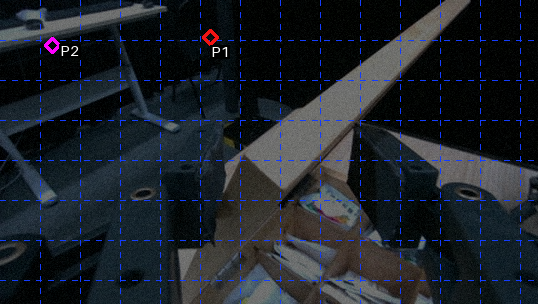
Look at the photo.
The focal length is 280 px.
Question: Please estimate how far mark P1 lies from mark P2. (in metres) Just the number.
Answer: 0.96

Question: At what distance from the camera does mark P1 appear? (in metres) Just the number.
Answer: 2.03

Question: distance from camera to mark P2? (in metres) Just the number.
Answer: 1.58

